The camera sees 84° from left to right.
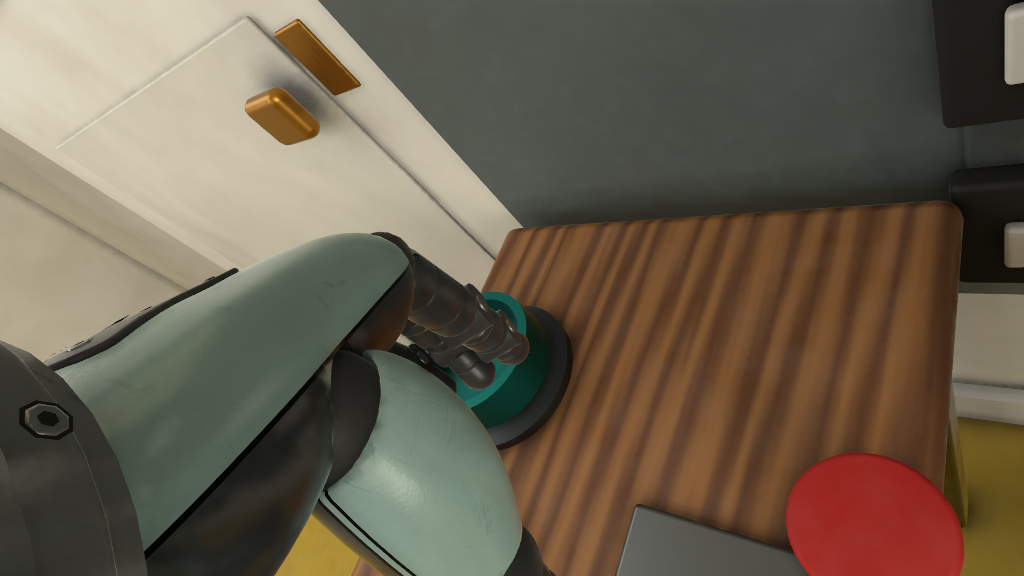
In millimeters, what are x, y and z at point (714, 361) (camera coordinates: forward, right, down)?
(499, 179, 65)

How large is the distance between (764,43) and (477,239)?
584 mm

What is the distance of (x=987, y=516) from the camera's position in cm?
93.4

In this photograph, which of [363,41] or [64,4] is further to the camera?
[64,4]

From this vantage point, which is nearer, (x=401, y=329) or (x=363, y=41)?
(x=401, y=329)

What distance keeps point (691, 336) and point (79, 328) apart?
10.234 ft

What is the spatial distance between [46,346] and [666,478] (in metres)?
3.127

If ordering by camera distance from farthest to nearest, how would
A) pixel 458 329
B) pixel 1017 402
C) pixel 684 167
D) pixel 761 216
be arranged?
pixel 1017 402
pixel 684 167
pixel 761 216
pixel 458 329

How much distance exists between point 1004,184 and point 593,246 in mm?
366

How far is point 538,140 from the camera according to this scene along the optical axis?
65.4 cm

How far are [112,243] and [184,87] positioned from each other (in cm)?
234.8

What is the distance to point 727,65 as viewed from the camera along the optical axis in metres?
0.475

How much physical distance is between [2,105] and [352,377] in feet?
5.531

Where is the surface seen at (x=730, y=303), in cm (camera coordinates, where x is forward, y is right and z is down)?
(52.2, 20.1, 1.4)

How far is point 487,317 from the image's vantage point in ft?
0.586

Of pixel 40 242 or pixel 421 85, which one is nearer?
pixel 421 85

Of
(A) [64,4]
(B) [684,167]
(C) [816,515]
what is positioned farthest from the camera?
(A) [64,4]

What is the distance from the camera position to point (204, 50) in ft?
2.489

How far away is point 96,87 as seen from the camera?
1.004 m

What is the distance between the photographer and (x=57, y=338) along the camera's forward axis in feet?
8.663

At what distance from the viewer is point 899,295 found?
0.441m

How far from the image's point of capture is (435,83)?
635 mm

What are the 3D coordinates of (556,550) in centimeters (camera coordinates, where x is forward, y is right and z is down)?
(48.7, 3.8, 22.6)
